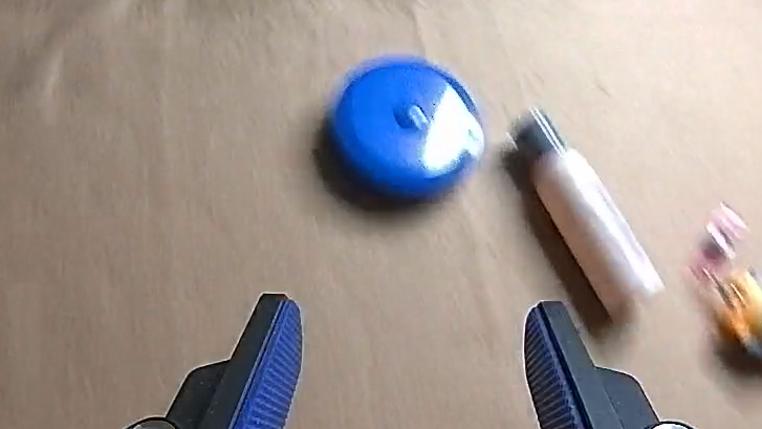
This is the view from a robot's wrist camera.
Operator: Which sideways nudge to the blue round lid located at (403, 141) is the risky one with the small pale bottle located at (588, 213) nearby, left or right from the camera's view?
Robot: Right
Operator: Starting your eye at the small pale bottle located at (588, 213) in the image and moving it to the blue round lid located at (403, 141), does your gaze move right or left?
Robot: Left
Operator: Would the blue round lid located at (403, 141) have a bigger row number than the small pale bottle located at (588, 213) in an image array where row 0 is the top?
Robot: No
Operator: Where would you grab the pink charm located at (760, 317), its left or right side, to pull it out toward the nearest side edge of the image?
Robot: Right
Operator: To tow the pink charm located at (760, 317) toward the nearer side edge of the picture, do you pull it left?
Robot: No
